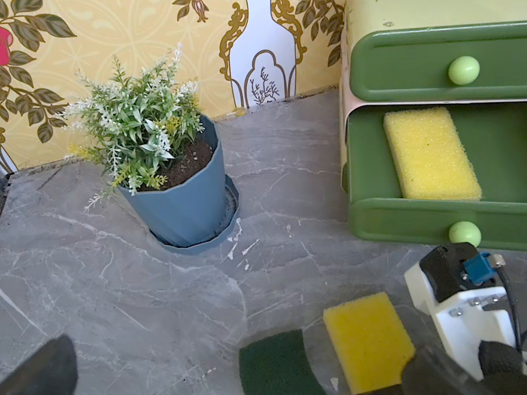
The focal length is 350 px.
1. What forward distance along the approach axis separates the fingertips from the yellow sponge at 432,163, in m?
0.215 m forward.
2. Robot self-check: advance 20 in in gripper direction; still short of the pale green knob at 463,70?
no
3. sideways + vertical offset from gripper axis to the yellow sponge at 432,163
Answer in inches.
Go 7.0 in right and 2.0 in down.
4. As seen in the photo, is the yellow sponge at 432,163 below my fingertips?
No.
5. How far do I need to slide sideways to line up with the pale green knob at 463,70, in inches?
7.6 in right.
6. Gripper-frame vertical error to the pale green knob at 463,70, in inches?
It's 0.9 in up in the gripper's frame.
